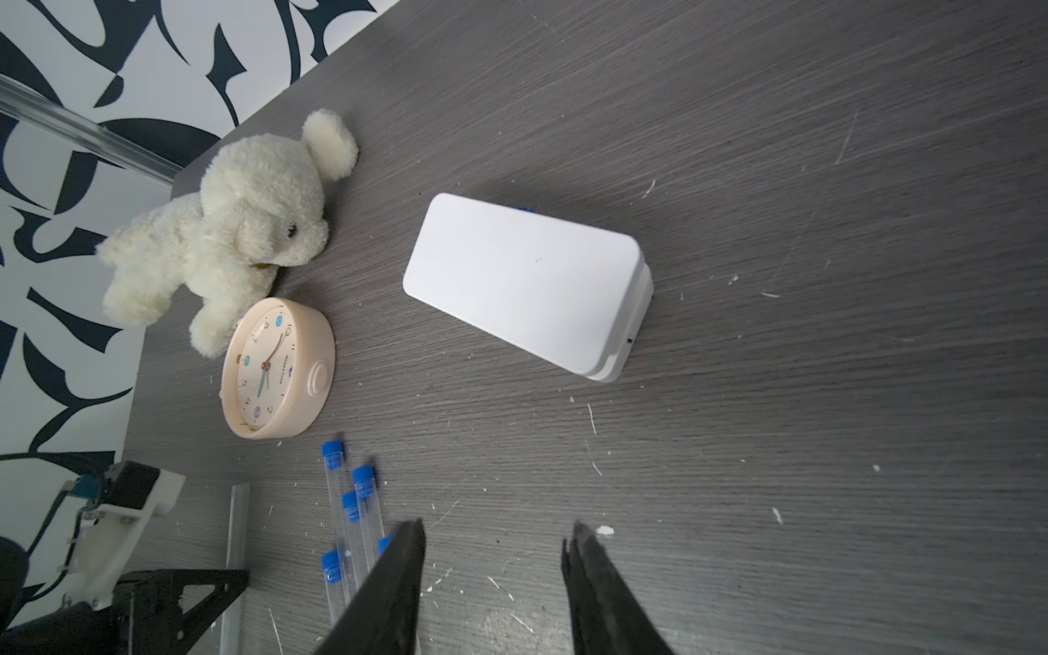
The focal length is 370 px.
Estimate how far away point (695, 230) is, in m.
0.21
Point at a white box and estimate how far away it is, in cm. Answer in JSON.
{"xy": [547, 280], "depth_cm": 18.9}
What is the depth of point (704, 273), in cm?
20.2
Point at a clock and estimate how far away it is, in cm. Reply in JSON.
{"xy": [278, 367], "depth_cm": 33.4}
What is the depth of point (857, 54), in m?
0.18
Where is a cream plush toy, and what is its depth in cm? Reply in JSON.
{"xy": [216, 242], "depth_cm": 29.7}
